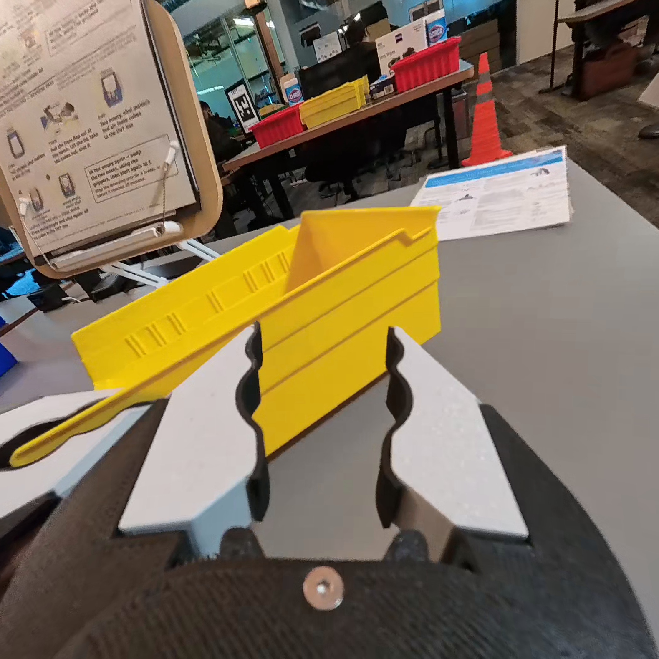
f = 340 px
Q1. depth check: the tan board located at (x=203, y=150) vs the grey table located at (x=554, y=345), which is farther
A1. the tan board

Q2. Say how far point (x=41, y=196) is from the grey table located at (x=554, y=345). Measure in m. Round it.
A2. about 0.61 m

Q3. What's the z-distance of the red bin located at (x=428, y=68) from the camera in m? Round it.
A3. about 1.51 m

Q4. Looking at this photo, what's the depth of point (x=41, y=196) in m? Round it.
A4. about 0.45 m

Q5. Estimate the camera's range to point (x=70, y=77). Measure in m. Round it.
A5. about 0.41 m

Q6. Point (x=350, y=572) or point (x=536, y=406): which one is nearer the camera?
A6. point (x=350, y=572)

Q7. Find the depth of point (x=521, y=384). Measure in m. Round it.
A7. about 0.24 m

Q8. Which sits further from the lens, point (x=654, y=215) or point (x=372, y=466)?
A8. point (x=654, y=215)

